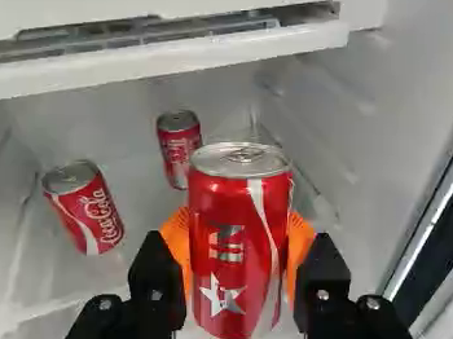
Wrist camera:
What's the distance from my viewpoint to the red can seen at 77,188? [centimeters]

Maybe 30.8 cm.

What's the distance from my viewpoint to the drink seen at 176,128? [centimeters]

I'd say 39.0 cm.

